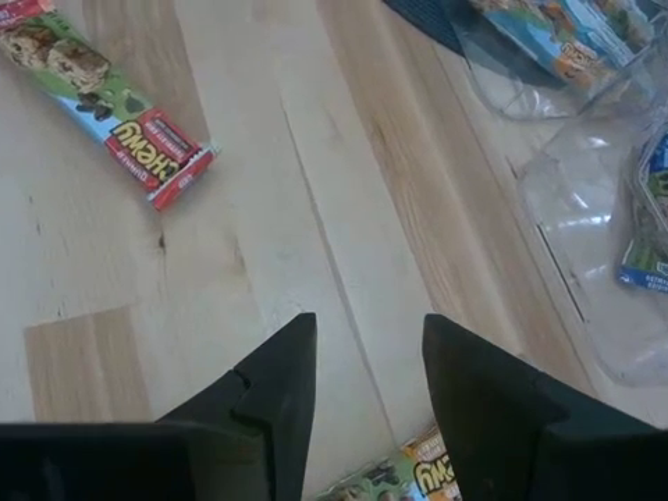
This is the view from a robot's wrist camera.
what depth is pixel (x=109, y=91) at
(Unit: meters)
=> 0.202
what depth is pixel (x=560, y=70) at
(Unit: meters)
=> 0.322
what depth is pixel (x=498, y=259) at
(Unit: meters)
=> 0.259
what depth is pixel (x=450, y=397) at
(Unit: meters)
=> 0.088
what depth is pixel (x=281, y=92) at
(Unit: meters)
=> 0.253
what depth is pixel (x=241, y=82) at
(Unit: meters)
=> 0.247
